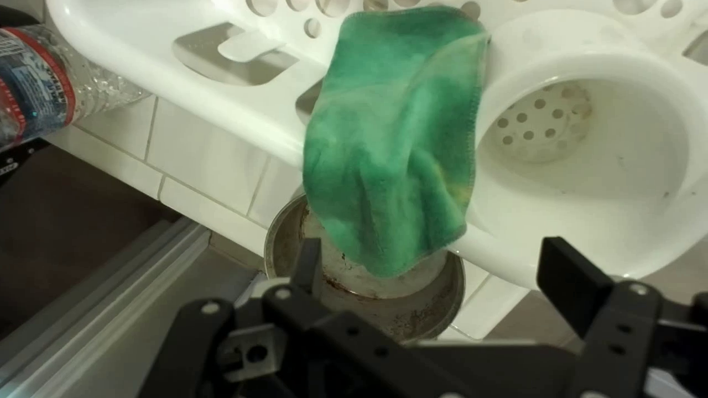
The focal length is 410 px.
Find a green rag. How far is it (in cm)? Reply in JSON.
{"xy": [387, 143], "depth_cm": 18.9}
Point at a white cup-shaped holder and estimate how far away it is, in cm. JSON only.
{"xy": [587, 121], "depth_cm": 27.2}
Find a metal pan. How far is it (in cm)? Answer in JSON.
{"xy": [398, 310], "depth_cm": 36.9}
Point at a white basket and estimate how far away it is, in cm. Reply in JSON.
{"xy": [165, 83], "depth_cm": 21.2}
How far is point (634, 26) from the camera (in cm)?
24.1
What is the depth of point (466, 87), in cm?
18.4
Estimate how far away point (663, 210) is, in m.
0.20
